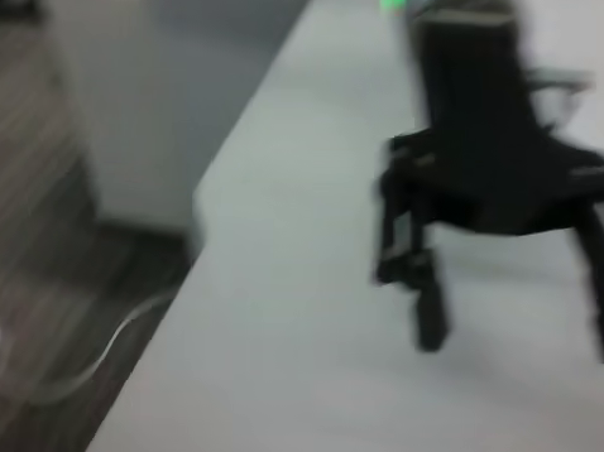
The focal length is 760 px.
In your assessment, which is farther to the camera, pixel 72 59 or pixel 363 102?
pixel 72 59

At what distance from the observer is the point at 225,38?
88.6cm

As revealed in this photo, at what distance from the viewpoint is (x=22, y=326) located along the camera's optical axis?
1370mm

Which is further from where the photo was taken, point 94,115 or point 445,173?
point 94,115

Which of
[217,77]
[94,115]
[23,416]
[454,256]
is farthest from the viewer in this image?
[94,115]

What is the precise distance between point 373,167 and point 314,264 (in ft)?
0.328

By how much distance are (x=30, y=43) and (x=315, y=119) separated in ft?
6.205

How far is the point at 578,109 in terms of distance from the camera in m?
0.550

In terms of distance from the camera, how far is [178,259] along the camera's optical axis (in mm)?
1508

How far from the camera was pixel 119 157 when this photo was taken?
1465 mm

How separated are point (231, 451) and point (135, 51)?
3.447 feet

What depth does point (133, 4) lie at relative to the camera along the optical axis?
48.17 inches

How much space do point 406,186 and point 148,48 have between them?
103.7 centimetres

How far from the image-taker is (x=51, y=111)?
6.323ft

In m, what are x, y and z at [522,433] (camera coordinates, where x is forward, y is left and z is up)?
(0.343, -0.098, -0.092)

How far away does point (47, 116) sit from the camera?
190.8cm

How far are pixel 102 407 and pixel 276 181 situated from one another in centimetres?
87.0

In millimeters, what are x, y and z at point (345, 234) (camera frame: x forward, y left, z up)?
(444, -25, -5)

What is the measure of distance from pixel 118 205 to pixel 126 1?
468mm

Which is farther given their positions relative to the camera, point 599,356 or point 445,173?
point 599,356

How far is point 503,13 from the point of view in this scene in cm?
37.2

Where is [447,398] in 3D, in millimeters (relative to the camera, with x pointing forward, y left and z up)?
(358, -68, -80)

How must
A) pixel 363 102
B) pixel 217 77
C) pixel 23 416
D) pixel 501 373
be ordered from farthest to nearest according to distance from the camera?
pixel 23 416, pixel 217 77, pixel 363 102, pixel 501 373
